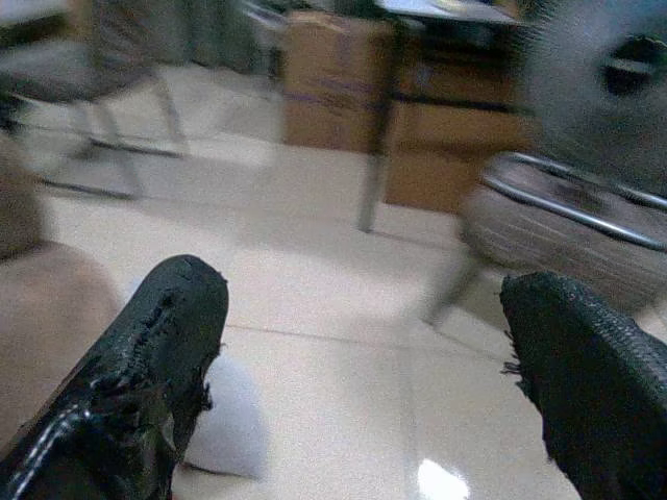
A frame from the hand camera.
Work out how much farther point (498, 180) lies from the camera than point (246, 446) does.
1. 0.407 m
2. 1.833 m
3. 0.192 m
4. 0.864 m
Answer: 3. 0.192 m
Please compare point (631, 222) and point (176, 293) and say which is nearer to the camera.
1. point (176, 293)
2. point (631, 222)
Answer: 1. point (176, 293)
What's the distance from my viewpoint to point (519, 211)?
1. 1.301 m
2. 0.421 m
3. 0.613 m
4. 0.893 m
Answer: 4. 0.893 m
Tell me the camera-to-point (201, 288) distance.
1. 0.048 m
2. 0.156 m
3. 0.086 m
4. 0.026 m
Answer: 3. 0.086 m
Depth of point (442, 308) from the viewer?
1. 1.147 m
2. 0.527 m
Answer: 1. 1.147 m
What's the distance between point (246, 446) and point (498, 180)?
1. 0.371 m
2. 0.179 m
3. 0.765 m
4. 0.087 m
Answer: 3. 0.765 m
